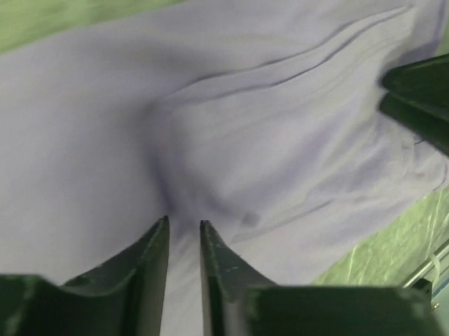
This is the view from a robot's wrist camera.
1. Determine if the end effector, advanced 4 cm along its pointing direction, would still be short of the cloth at column 223, row 111. Write 1 for yes and 0 for no.
1
2. Does the cloth at column 223, row 111 appear on the right-hand side relative to the gripper? Write 1 for yes and 0 for no.
1
